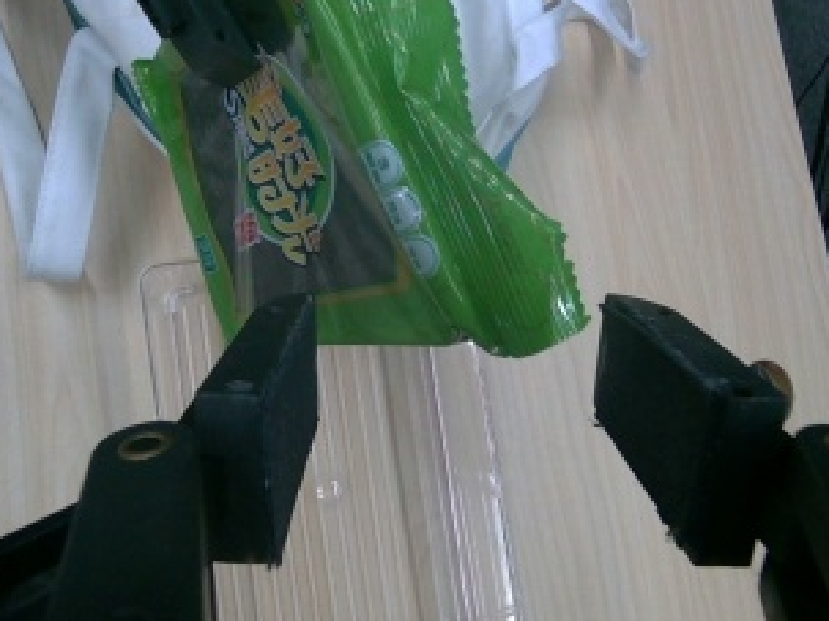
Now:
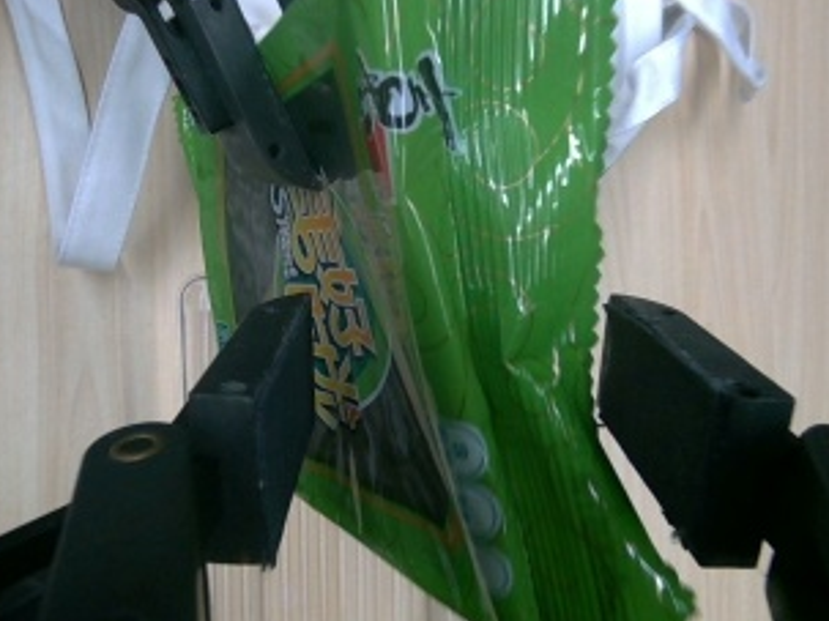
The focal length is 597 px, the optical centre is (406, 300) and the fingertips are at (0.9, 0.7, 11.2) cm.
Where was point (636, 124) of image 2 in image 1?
[523, 87]
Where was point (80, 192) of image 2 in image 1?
[42, 206]
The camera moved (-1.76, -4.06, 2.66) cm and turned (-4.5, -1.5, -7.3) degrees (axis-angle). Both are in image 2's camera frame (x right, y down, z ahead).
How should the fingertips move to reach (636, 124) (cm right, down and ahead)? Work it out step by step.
In image 1: (523, 87)
Lens distortion: small
Corrected for the turn = (523, 87) rotated by (4.5, 1.5, 7.3) degrees = (573, 50)
Shift in y = 50 - 124 = -74 px
Pixels from centre = 50 - 300 = -250 px
Depth = (focal length · move down - pixels from centre · move ahead) / shift = (597 · (-4.06) - (-250) · 2.66) / (-74) = (-2423.82 - (-665)) / (-74) = -1758.82 / (-74) = 23.8 cm
Right of the camera = (x - centre x) · depth / focal length = (636 - 406) · 23.8 / 597 = 9.2 cm
Down from the camera = (y - centre y) · depth / focal length = (124 - 300) · 23.8 / 597 = -7.0 cm
Offset = (right, down, depth) - fingertips = (9.2, -7.0, 23.8) - (0.9, 0.7, 11.2) = (8.3, -7.7, 12.6) cm
Between the fingers? no
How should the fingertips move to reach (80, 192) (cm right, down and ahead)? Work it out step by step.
In image 1: (42, 206)
Lens distortion: small
Corrected for the turn = (42, 206) rotated by (4.5, 1.5, 7.3) degrees = (74, 114)
Shift in y = 114 - 192 = -78 px
Pixels from centre = 114 - 300 = -186 px
Depth = (focal length · move down - pixels from centre · move ahead) / shift = (597 · (-4.06) - (-186) · 2.66) / (-78) = (-2423.82 - (-494.76)) / (-78) = -1929.06 / (-78) = 24.7 cm
Right of the camera = (x - centre x) · depth / focal length = (80 - 406) · 24.7 / 597 = -13.5 cm
Down from the camera = (y - centre y) · depth / focal length = (192 - 300) · 24.7 / 597 = -4.5 cm
Offset = (right, down, depth) - fingertips = (-13.5, -4.5, 24.7) - (0.9, 0.7, 11.2) = (-14.4, -5.2, 13.5) cm
Between the fingers? no
